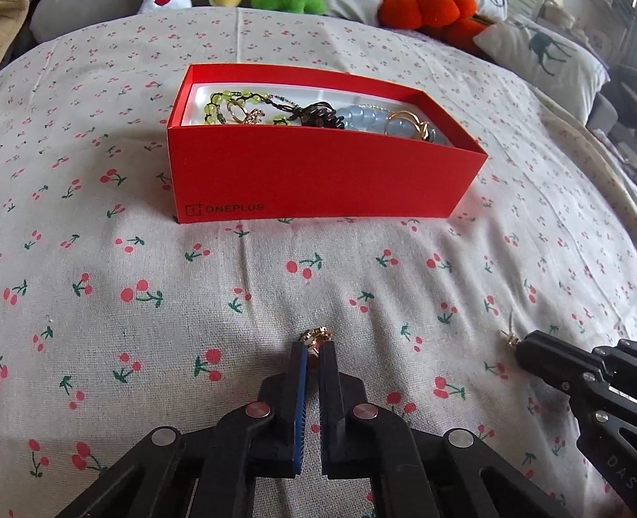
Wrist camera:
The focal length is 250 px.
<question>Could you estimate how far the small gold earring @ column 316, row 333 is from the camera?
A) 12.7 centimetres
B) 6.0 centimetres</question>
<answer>A</answer>
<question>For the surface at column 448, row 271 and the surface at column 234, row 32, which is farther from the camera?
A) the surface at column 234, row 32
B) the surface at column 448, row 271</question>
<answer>A</answer>
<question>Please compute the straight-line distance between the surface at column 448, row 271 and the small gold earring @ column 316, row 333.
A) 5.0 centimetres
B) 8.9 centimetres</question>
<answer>B</answer>
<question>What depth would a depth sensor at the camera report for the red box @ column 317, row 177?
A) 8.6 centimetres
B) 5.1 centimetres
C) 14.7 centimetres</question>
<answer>C</answer>
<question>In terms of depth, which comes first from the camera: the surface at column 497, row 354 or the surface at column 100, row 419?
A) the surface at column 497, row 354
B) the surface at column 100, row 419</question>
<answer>B</answer>
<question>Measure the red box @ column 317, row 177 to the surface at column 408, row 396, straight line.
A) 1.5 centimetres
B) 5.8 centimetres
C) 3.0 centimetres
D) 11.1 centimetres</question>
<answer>D</answer>
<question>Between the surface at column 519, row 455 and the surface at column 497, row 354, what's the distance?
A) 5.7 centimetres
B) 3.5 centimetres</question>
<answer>A</answer>
